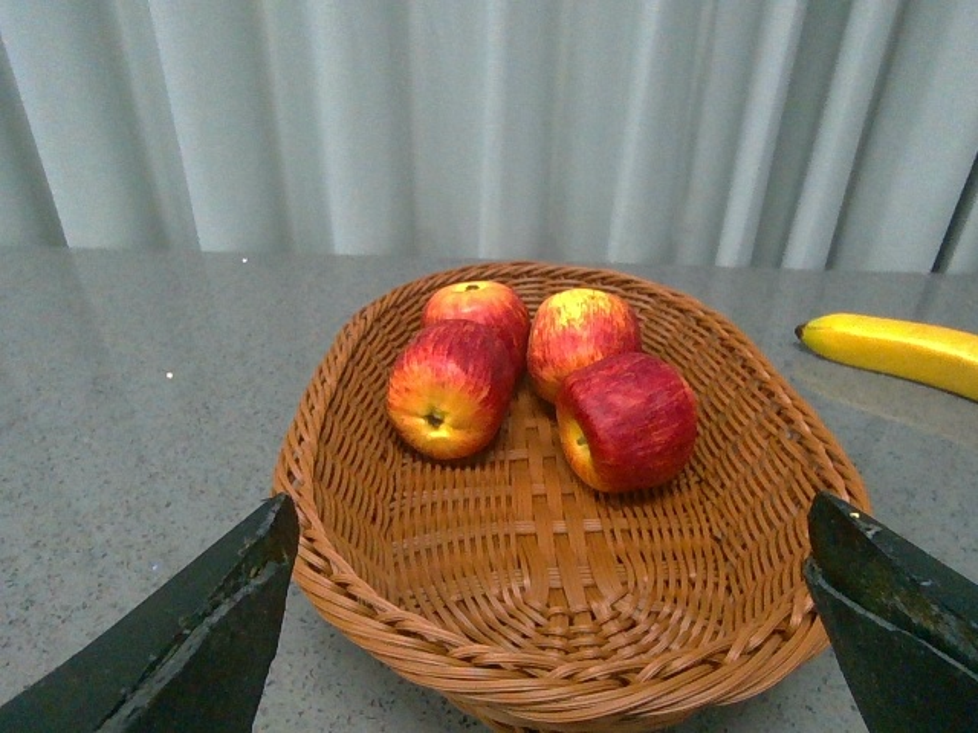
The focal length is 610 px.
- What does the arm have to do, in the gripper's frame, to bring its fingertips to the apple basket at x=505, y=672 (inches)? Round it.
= left: 0, down: 3 and forward: 1
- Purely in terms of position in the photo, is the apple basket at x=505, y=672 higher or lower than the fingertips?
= lower
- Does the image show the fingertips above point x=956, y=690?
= yes
